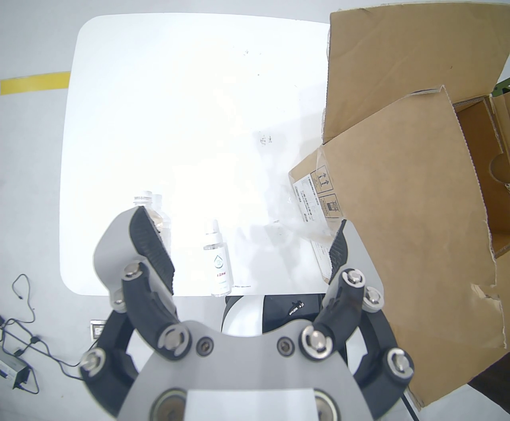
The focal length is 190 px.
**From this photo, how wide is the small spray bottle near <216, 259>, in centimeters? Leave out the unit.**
3.9

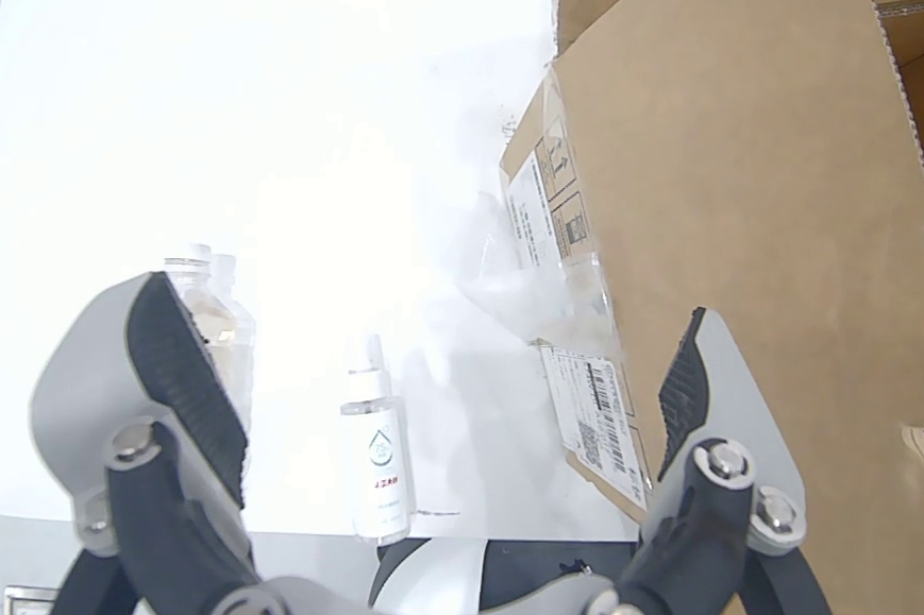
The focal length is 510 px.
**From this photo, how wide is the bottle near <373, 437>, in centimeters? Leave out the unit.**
4.2

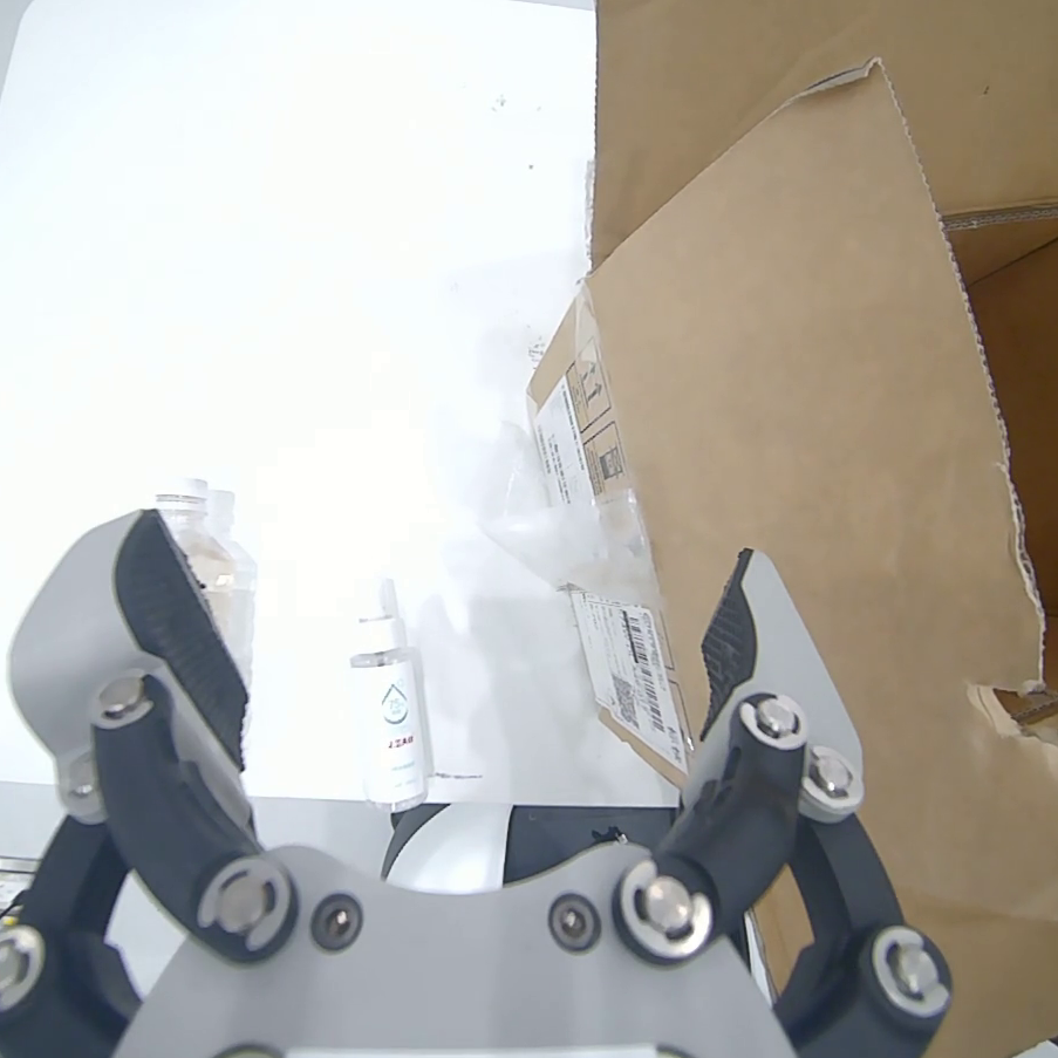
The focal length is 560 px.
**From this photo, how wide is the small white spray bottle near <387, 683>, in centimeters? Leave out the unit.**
4.2

